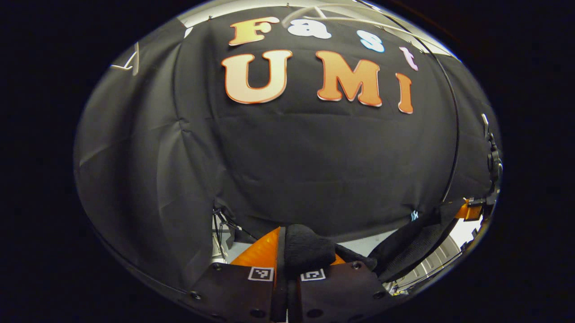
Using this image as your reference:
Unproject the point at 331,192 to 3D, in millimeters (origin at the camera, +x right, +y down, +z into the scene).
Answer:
(254, 189, 786)

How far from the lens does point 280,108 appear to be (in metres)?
0.56

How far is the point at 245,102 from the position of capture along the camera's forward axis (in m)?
0.54

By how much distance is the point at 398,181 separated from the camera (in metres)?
0.71

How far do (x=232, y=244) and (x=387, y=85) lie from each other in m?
1.60

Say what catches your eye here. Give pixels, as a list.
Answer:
- black knitted garment (310, 249)
- white plastic hangers (127, 63)

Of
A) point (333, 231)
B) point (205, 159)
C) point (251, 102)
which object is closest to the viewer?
point (251, 102)

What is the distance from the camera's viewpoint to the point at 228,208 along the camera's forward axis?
0.81m

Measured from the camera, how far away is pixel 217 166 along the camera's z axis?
699 millimetres

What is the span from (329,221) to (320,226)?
83mm

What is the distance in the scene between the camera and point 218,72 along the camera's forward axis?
48.8cm

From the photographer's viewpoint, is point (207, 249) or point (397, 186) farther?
point (397, 186)

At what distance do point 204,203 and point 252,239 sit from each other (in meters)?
0.55

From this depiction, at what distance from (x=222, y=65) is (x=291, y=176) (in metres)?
0.73

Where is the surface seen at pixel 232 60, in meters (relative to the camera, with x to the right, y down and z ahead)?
(-0.254, -0.539, 0.458)

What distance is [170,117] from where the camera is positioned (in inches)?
18.26

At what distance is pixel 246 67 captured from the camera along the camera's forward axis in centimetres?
47.8

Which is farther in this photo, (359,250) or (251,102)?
(359,250)
